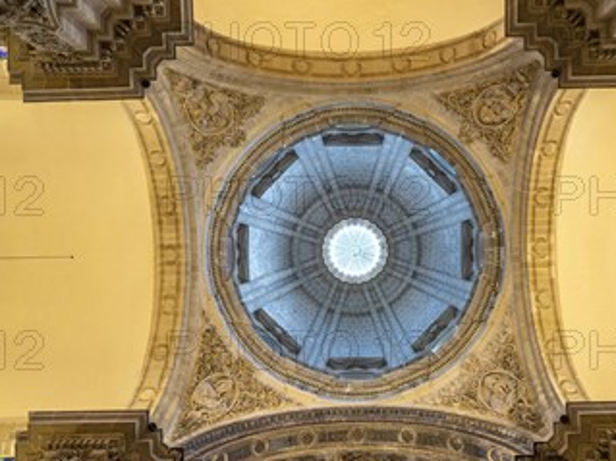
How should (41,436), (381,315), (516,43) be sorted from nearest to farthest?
(41,436)
(516,43)
(381,315)

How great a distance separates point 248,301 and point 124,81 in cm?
789

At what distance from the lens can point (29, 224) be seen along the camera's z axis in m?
15.1

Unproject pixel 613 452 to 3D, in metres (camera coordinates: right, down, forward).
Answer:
(4.57, 3.33, 10.17)

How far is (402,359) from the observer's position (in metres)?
17.0

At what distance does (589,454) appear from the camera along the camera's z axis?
1060 cm

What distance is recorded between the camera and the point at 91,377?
578 inches

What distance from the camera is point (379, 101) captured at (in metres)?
14.9

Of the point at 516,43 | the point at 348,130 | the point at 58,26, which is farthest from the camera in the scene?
the point at 348,130

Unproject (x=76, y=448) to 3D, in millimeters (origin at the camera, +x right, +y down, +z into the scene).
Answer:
(-3521, 3340, 10924)

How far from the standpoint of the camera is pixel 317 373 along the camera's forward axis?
50.6 feet

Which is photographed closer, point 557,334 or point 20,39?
point 20,39

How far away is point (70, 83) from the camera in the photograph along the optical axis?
9.98m

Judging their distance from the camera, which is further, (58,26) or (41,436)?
(41,436)

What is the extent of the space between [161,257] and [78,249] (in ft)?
6.10

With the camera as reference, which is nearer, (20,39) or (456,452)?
(20,39)

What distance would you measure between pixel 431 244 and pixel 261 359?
234 inches

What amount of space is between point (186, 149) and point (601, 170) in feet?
27.7

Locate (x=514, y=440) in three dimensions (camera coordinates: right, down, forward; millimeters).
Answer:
(4047, 4119, 13408)

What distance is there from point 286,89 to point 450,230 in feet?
18.5

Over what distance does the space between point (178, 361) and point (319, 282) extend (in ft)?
19.9

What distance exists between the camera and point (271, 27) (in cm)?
1476

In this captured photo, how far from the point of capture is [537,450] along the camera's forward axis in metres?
11.6
